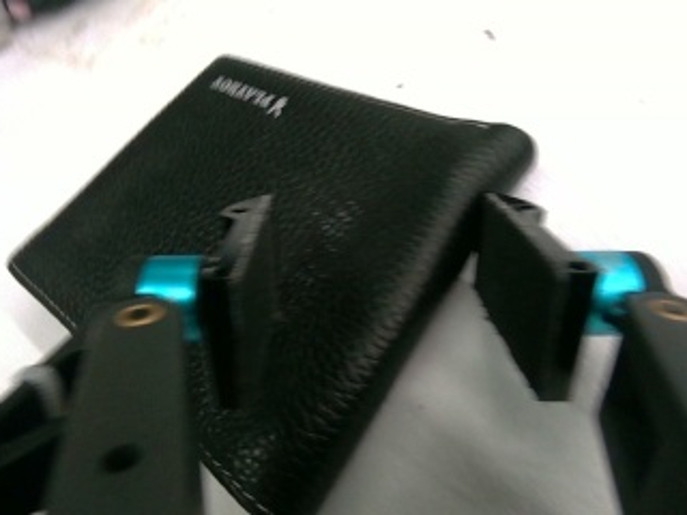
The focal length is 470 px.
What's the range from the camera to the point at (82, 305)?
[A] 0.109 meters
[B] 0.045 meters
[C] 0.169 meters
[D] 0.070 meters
[A] 0.109 meters
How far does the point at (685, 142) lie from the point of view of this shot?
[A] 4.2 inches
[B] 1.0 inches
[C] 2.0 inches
[A] 4.2 inches
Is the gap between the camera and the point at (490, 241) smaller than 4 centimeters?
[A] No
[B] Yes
[A] No
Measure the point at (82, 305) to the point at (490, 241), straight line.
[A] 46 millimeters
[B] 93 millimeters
[B] 93 millimeters
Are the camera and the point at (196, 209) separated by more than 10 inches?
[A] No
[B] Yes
[A] No
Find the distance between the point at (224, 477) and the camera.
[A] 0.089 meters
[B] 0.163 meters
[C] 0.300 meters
[A] 0.089 meters
